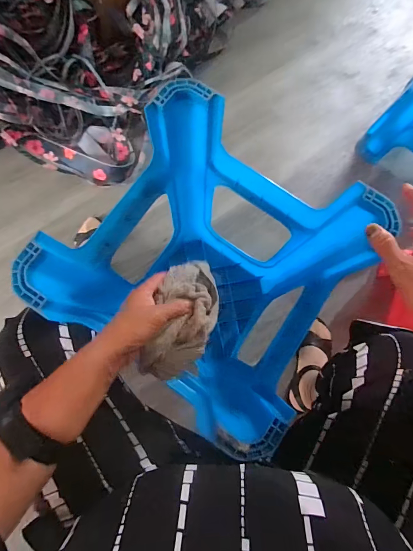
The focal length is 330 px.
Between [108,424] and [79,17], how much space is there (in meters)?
0.901

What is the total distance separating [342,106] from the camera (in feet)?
3.301

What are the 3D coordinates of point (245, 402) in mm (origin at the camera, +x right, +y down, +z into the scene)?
(55, 176, 451)

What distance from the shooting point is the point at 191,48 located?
37.24 inches

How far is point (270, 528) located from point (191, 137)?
0.535m

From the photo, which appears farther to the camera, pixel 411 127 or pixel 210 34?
pixel 210 34

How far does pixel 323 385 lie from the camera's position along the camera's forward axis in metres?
0.495

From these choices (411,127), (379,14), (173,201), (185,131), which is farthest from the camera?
(379,14)

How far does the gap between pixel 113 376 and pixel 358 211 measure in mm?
400

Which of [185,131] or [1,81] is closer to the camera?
[185,131]

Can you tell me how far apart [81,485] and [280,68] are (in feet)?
3.827

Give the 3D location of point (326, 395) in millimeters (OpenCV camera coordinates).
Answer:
(171, 171, 462)

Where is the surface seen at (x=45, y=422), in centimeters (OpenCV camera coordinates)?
(-15.4, 14.0, 31.0)

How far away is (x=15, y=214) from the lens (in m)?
0.951

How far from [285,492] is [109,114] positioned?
879 millimetres

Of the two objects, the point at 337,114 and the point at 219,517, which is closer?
the point at 219,517

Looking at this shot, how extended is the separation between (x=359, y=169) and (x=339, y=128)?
14.0cm

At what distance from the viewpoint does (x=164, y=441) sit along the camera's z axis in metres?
0.435

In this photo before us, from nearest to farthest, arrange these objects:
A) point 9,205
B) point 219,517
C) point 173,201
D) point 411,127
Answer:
point 219,517 → point 173,201 → point 411,127 → point 9,205

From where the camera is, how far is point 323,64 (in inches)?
41.06

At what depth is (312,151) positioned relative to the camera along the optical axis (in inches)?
38.59

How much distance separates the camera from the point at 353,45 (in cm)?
107.1

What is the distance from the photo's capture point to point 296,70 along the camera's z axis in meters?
1.027
